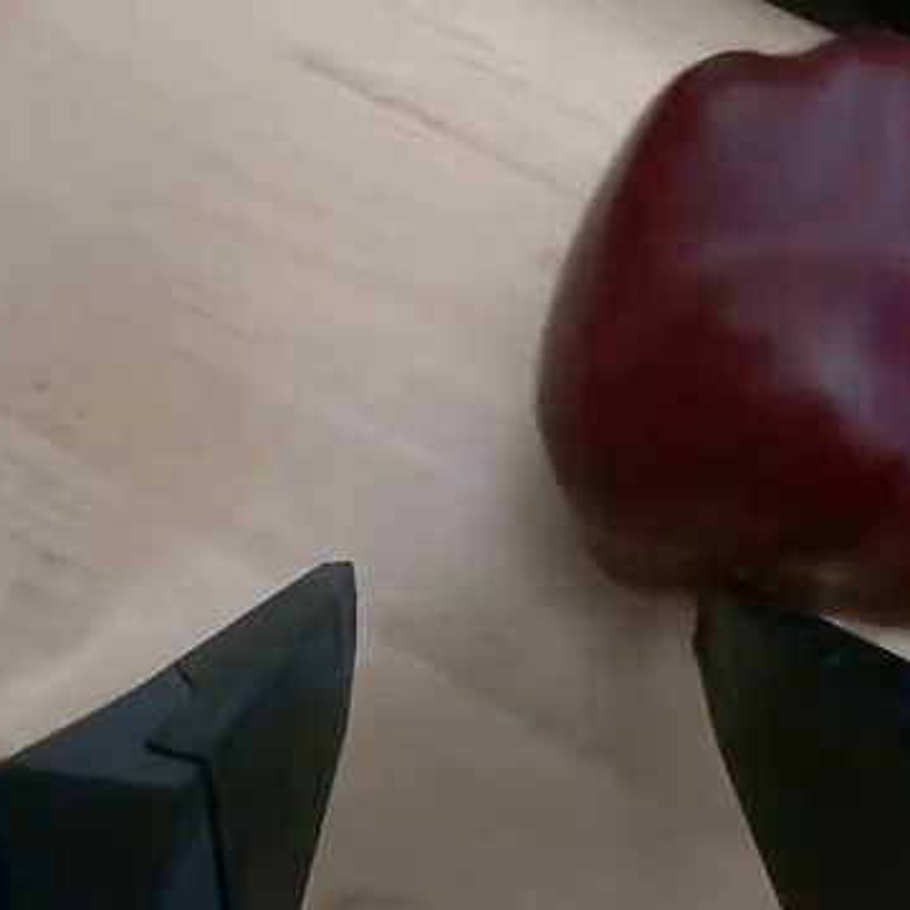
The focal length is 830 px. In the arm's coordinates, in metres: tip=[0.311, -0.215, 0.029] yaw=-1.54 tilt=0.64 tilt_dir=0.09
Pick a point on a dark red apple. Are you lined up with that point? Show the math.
Dark red apple: pixel (812, 420)
Where the gripper would land, going straight down: (534, 619)
Gap right in the image ~ 0.029 m
Gap up in the image ~ 0.016 m
Image right, in the arm's axes = (cos(yaw), sin(yaw)) = (cos(-1.54), sin(-1.54)) = (0.031, -1.000)
Image up, in the arm's axes = (-sin(yaw), cos(yaw)) = (1.000, 0.031)
Move = gap right * image right + gap up * image up = 0.029 * (0.031, -1.000) + 0.016 * (1.000, 0.031) = (0.017, -0.029) m
New position = tip + move = (0.311, -0.215) + (0.017, -0.029) = (0.328, -0.244) m
Length of the move = sqrt(0.017**2 + (-0.029)**2) = 0.034 m
Lined up (within 0.02 m)? 0.034 >= 0.02, so no
